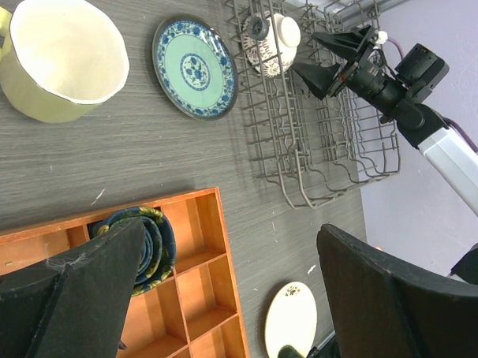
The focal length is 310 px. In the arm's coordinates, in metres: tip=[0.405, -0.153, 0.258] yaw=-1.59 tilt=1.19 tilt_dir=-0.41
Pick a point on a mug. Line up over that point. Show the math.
Mug: at (61, 59)
Spot straight below the gripper: (88, 230)
Gap right in the picture ≈ -0.038 m
Gap up in the picture ≈ 0.159 m
Picture right, in the arm's axes = (cos(yaw), sin(yaw)) = (cos(-1.59), sin(-1.59)) = (-0.019, -1.000)
Picture up, in the arm's axes = (-sin(yaw), cos(yaw)) = (1.000, -0.019)
Move = gap right × picture right + gap up × picture up = -0.038 × (-0.019, -1.000) + 0.159 × (1.000, -0.019) = (0.160, 0.035) m
New position = tip + move = (0.405, -0.153) + (0.160, 0.035) = (0.565, -0.118) m
Length of the move = √(0.160² + 0.035²) = 0.164 m
Lined up before the move (within 0.02 m)? 0.164 ≥ 0.02, so no
